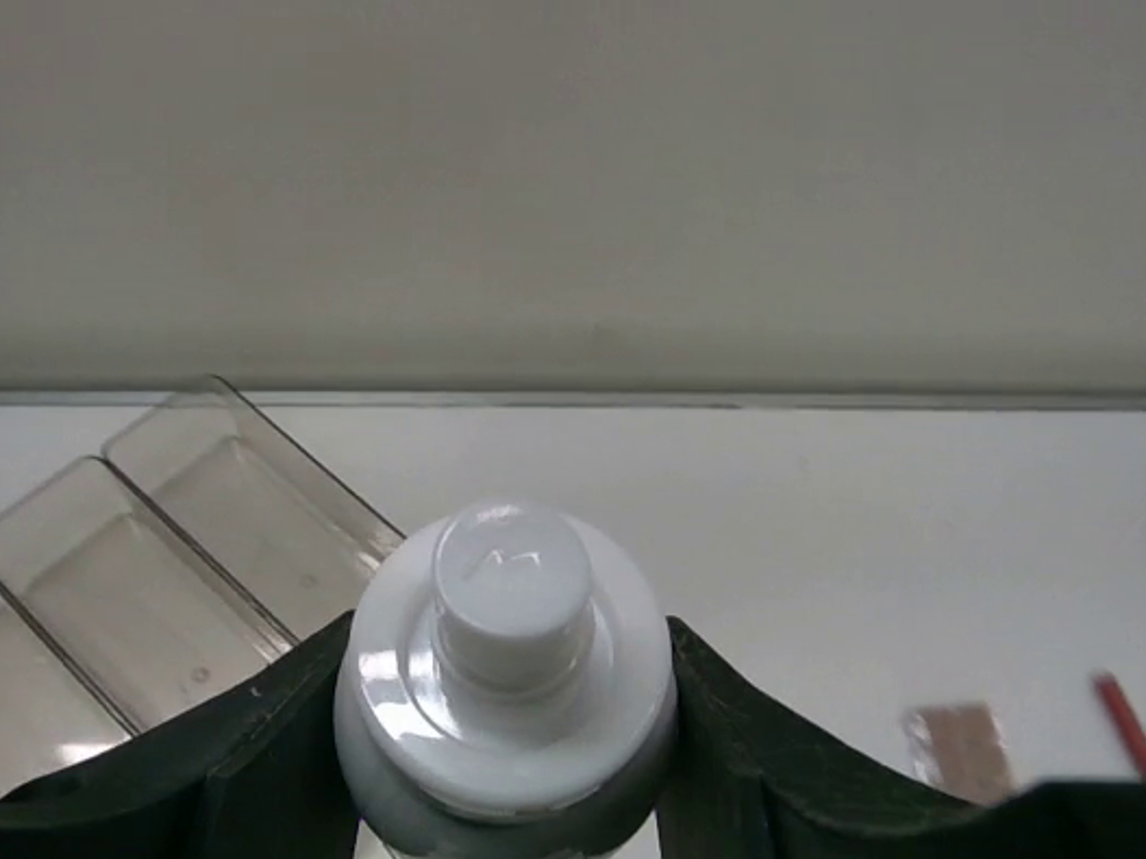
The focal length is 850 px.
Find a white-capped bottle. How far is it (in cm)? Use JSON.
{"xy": [503, 716], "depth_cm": 10.4}
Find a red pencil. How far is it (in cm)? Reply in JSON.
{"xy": [1112, 696], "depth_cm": 49.0}
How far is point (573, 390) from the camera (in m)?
0.588
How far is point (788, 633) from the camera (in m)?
0.503
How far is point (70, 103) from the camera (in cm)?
39.2
